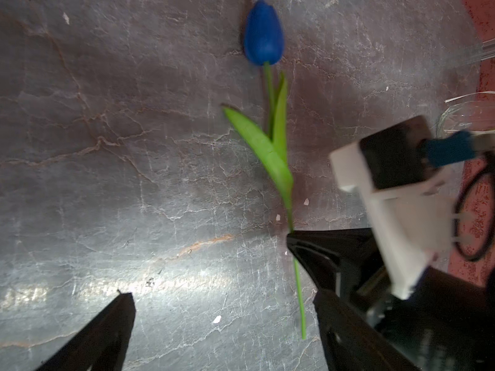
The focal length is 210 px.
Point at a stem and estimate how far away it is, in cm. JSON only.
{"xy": [265, 65], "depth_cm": 19.9}
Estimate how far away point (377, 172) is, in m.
0.119
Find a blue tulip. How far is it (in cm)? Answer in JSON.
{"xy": [263, 34], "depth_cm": 17.9}
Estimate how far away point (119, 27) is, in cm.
14.6
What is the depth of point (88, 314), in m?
0.149
